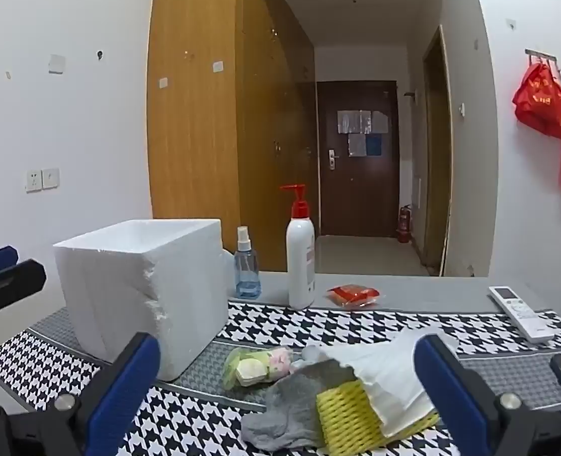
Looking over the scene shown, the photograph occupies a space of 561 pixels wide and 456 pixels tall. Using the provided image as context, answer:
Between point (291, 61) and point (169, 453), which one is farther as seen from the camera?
point (291, 61)

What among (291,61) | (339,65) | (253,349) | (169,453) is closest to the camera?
(169,453)

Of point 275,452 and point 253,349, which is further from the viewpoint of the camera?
point 253,349

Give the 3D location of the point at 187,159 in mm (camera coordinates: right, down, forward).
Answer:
(-512, -382, 1633)

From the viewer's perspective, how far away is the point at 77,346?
1.215ft

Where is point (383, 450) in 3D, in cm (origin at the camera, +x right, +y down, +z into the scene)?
(8.9, 19.2, 20.6)

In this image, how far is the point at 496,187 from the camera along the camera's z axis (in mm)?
1147

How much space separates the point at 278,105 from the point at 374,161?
76.16 inches

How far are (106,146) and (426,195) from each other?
8.791 ft

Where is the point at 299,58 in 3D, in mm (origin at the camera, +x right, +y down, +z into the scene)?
(183, -1757, 2839)

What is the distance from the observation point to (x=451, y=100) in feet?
5.766

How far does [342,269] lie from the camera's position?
2.851m

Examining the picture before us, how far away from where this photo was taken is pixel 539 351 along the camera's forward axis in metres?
0.287

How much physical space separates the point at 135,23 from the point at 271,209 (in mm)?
1543

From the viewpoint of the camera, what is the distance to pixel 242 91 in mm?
1569

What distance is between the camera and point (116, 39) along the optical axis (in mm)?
1289

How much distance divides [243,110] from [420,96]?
211.9 cm

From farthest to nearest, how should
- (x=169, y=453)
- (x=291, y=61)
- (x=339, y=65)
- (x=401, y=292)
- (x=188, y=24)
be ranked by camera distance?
(x=339, y=65), (x=291, y=61), (x=188, y=24), (x=401, y=292), (x=169, y=453)

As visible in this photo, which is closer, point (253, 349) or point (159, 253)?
point (159, 253)

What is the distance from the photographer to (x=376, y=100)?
11.735 ft

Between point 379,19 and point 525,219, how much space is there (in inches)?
104.83

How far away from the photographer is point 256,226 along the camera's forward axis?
73.14 inches

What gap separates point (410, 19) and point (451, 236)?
7.682ft
